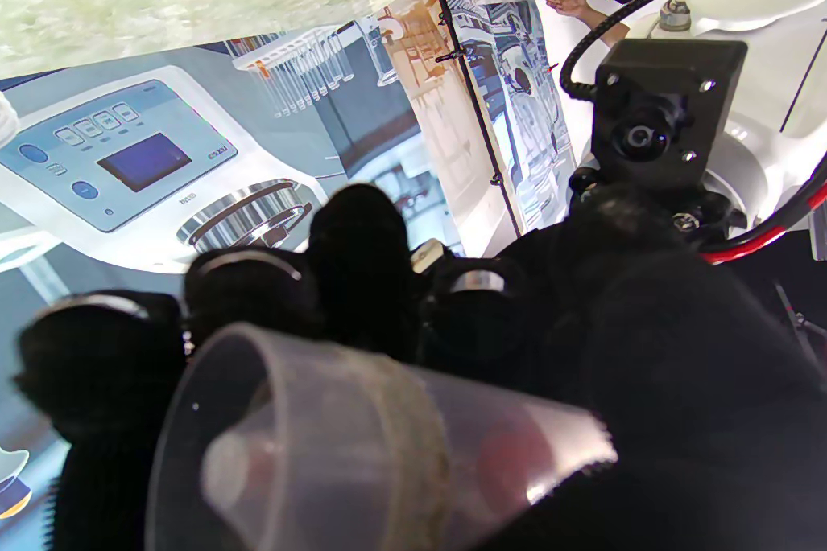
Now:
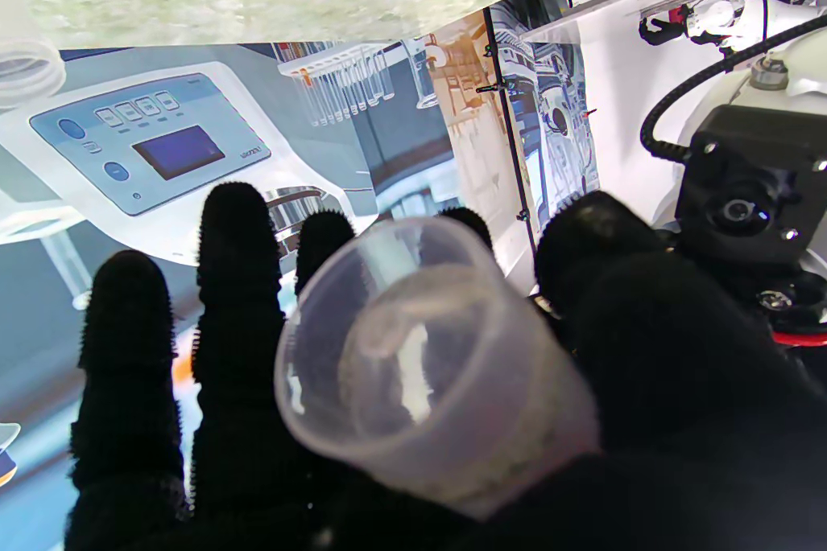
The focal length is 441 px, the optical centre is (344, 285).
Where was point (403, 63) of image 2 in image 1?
[359, 43]
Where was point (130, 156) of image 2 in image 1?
[96, 173]
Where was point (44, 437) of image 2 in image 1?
[53, 460]
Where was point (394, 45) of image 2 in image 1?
[347, 25]
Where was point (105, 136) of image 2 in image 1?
[68, 156]
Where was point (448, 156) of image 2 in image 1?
[415, 130]
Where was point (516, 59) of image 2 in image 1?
[471, 23]
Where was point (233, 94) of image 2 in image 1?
[190, 96]
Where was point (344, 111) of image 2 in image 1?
[305, 98]
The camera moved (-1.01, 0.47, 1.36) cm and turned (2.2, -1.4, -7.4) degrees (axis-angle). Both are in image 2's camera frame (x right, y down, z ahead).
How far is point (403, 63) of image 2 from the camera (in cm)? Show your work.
Same point in image 1: (359, 43)
Lens distortion: small
Corrected for the turn = (359, 43) rotated by (-2.2, 1.4, 7.4) degrees = (399, 69)
Shift in y = 69 - 63 = 6 px, too small to triangulate
Depth ≈ 115.6 cm
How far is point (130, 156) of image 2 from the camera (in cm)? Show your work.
Same point in image 1: (96, 173)
Lens distortion: small
Corrected for the turn = (96, 173) rotated by (-2.2, 1.4, 7.4) degrees = (127, 163)
Shift in y = 163 - 156 = 7 px, too small to triangulate
Depth ≈ 62.3 cm
